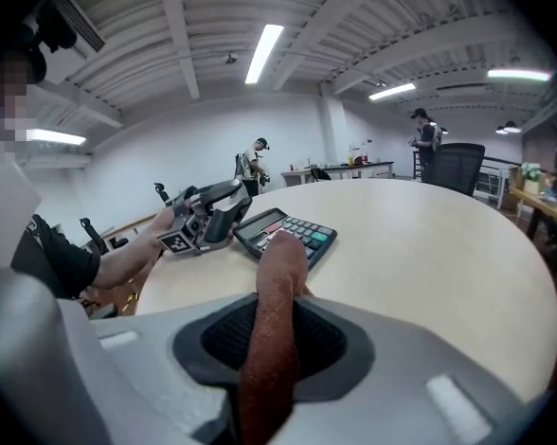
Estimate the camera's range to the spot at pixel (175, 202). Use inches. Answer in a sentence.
From where the picture was taken, the spot at pixel (175, 202) is about 9.6 inches away.

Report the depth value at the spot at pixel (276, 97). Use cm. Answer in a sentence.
The spot at pixel (276, 97) has a depth from the camera of 276.9 centimetres.

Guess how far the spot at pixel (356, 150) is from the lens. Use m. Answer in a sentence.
The spot at pixel (356, 150) is at a depth of 3.678 metres.

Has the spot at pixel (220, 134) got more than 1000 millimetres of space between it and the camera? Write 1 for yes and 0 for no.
1

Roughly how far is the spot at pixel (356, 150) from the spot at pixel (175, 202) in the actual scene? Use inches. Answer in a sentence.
In the real scene, the spot at pixel (356, 150) and the spot at pixel (175, 202) are separated by 187.1 inches, point to point.

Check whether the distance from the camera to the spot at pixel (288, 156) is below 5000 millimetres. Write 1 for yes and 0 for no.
1

